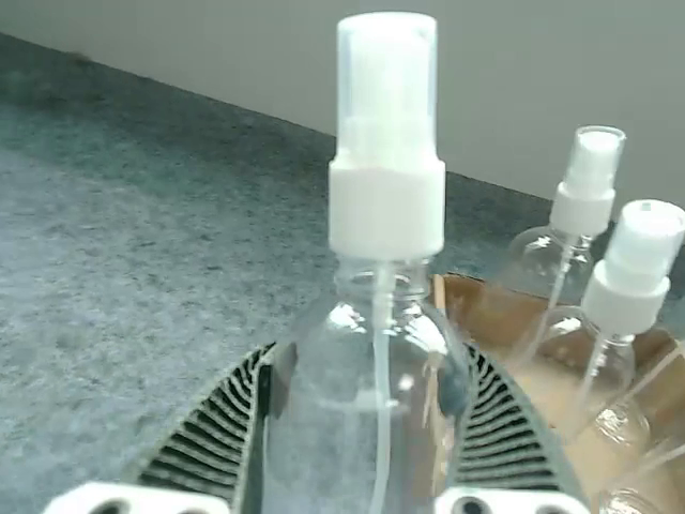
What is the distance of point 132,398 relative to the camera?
0.707ft

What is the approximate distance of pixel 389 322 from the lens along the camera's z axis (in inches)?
3.58

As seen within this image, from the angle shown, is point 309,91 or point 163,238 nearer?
point 163,238

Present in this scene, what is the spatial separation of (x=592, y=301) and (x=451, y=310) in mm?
121

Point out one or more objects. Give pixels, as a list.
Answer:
- clear bottle (375, 407)

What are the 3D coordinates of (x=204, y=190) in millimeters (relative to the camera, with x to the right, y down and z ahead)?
(-106, -48, 342)

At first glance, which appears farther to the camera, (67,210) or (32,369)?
(67,210)

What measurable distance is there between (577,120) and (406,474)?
0.415 metres

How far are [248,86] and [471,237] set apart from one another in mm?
240

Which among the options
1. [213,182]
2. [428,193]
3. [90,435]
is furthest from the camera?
[213,182]

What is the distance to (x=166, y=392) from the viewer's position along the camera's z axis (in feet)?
0.729

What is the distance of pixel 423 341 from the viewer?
3.62 inches

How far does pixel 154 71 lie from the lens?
0.439 metres

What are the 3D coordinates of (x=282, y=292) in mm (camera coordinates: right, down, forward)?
(-44, 21, 288)

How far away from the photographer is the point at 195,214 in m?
0.319

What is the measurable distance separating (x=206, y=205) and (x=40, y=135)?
12.8cm

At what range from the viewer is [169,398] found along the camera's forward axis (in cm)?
22.0

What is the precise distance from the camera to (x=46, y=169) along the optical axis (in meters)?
0.313
